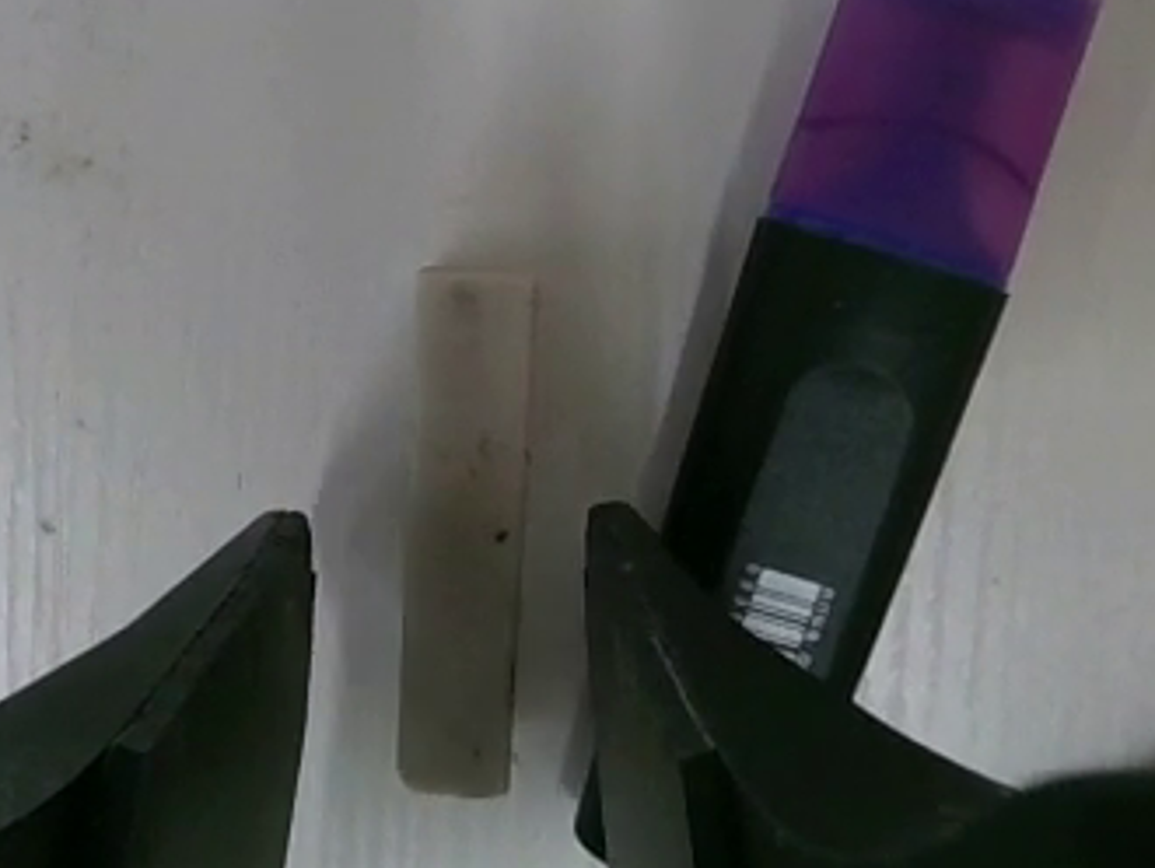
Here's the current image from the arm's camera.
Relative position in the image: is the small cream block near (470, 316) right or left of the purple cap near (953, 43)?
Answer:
left
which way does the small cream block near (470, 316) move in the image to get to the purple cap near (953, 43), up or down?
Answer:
up
